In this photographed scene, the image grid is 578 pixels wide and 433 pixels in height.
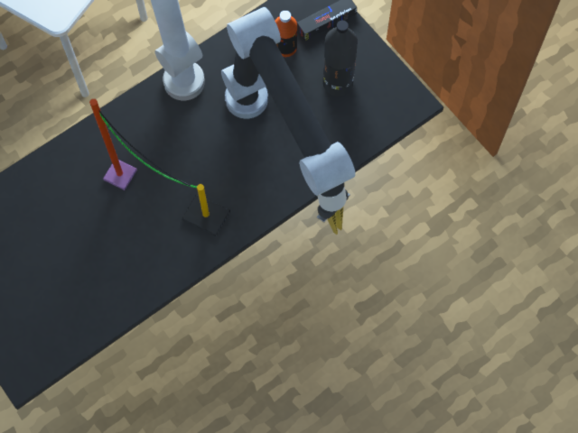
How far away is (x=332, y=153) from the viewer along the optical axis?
2.52 meters

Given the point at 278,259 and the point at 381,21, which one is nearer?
the point at 278,259

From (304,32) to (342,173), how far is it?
76.8cm

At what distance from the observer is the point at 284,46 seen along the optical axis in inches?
122.37

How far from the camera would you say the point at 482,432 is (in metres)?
3.54

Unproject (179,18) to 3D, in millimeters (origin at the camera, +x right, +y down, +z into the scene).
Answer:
(-283, -512, 2804)

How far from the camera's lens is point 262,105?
3.07 m

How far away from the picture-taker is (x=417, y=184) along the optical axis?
387.1cm

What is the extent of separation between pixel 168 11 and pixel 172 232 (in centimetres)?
60.3

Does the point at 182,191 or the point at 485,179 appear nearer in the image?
the point at 182,191

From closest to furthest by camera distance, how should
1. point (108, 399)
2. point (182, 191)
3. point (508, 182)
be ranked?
1. point (182, 191)
2. point (108, 399)
3. point (508, 182)

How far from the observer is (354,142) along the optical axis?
3062 mm

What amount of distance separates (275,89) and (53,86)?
5.529 ft

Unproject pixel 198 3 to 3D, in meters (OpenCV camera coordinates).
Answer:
(-0.347, -0.817, 4.153)

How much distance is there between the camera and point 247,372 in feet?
11.89

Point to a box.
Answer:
[326,18]

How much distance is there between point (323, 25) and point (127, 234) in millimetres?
839

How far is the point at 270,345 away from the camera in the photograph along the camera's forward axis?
365.7 centimetres
